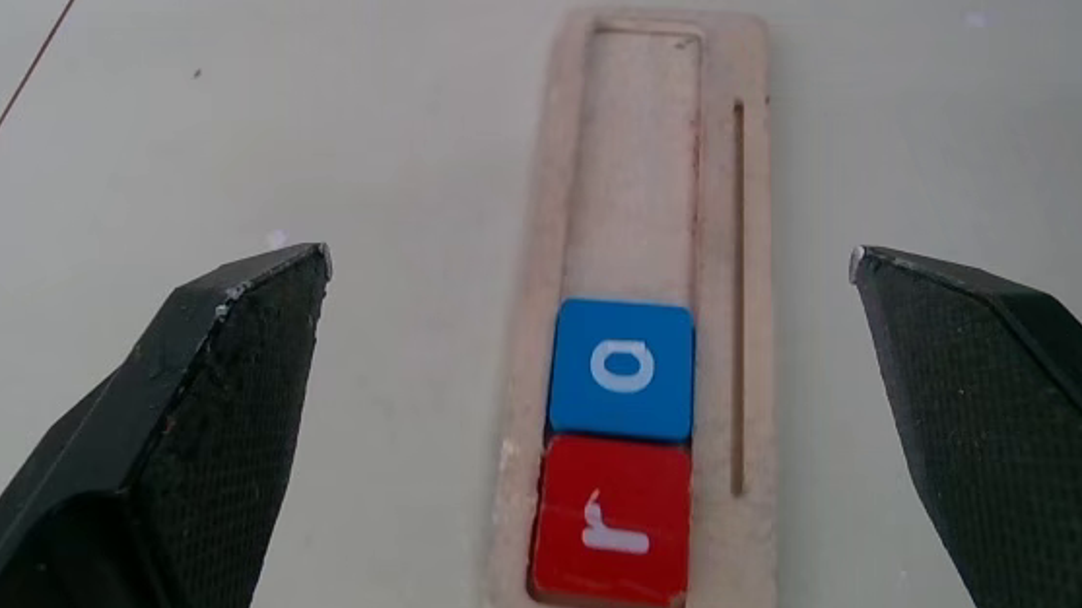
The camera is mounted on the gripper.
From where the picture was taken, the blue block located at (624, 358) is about 174 mm away.
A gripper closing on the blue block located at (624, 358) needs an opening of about 31 mm.
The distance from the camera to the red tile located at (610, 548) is 155 mm.
